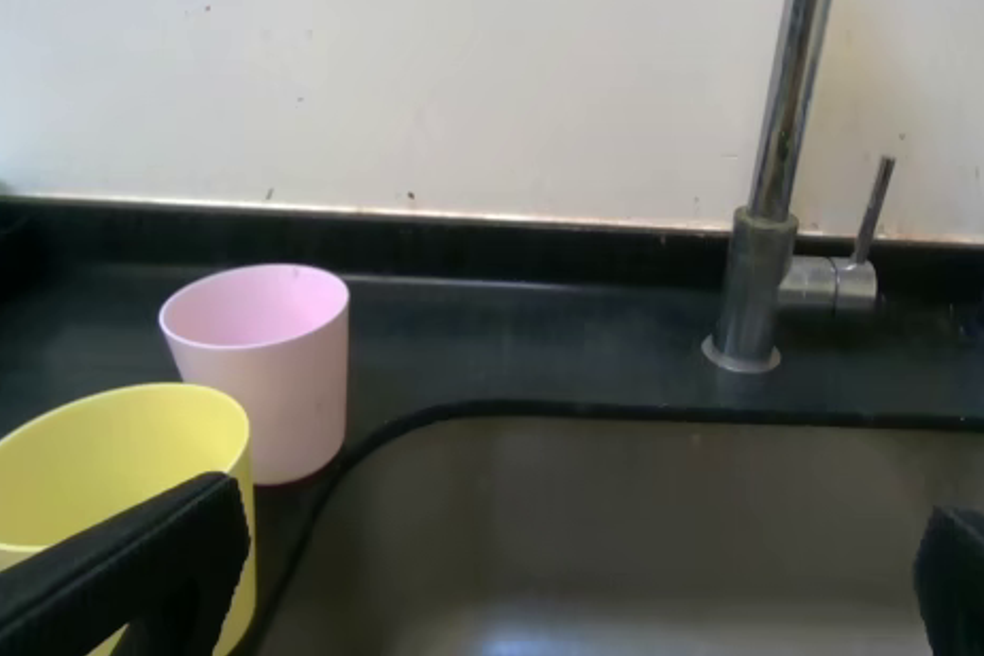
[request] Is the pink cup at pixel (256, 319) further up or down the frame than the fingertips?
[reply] up
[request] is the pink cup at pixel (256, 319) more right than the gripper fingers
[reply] no
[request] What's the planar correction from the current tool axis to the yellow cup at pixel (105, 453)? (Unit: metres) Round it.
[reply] 0.17 m left / 0.09 m down
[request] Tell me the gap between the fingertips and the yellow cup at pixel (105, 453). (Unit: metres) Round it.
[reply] about 0.23 m
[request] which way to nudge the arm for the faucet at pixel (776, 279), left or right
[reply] right
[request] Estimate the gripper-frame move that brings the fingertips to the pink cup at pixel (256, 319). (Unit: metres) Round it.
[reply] 0.16 m left / 0.10 m down / 0.22 m forward
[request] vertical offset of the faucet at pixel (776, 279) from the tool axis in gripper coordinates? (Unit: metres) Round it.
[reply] 0.11 m down
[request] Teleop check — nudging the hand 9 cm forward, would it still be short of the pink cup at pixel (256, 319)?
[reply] yes
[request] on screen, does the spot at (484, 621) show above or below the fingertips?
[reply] below
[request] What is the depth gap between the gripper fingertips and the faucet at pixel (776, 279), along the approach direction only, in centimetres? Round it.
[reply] about 29 cm
